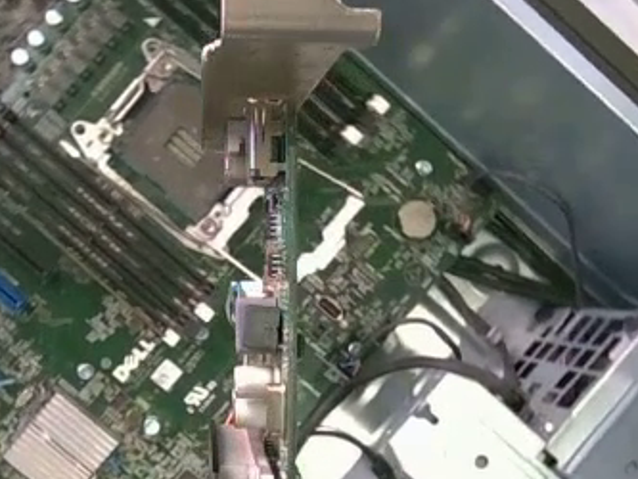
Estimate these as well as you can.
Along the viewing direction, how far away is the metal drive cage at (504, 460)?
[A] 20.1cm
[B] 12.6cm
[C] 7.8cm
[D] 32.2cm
D
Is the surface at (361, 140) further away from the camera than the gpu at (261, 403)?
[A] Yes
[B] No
A
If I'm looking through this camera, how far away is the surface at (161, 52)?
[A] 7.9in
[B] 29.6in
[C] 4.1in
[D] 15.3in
D
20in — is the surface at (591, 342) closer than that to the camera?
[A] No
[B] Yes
B
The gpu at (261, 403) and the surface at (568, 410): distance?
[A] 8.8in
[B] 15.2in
A
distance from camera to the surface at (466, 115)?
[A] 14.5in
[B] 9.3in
A
